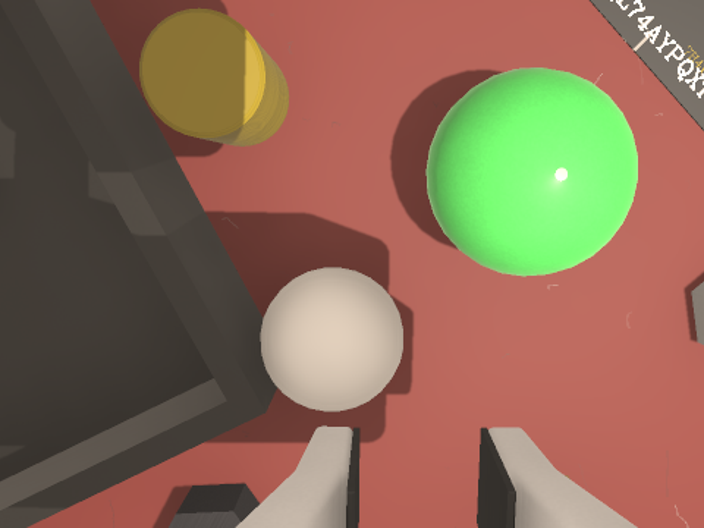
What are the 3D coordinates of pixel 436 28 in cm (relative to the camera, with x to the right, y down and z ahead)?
(2.7, -7.5, 17.4)

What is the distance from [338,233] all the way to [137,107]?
0.07 metres

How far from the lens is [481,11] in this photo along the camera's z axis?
17.2 centimetres

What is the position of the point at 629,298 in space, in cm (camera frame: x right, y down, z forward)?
(9.6, 1.2, 18.4)

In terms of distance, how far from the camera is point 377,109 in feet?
0.58

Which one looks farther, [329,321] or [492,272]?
[492,272]

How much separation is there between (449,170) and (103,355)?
5.18 inches

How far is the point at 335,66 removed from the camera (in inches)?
6.97

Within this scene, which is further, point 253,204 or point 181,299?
point 253,204

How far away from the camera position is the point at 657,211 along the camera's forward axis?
0.18 meters

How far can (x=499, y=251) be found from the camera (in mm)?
138

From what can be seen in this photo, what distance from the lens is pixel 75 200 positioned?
18.4 centimetres

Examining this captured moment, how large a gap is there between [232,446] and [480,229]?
121mm

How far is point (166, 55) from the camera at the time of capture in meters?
0.14

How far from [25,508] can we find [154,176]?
99 millimetres

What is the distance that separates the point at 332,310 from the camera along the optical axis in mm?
150
